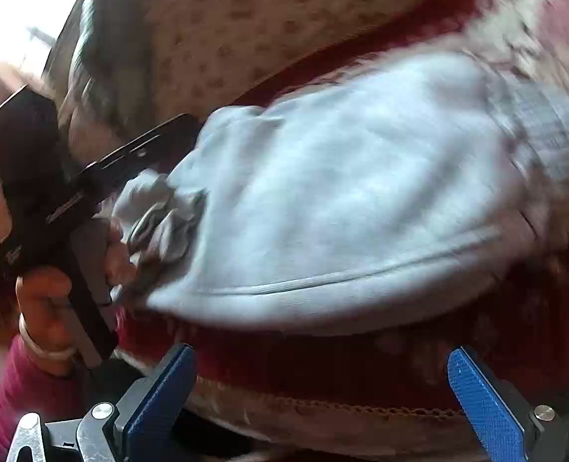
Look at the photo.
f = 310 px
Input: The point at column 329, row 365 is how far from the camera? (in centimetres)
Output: 18.4 cm
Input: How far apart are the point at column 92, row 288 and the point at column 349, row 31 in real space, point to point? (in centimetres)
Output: 49.1 cm
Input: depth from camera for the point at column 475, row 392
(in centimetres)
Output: 7.3 cm
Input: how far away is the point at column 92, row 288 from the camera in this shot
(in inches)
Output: 8.4 in
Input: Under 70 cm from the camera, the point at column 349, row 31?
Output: yes
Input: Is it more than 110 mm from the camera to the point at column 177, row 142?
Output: yes
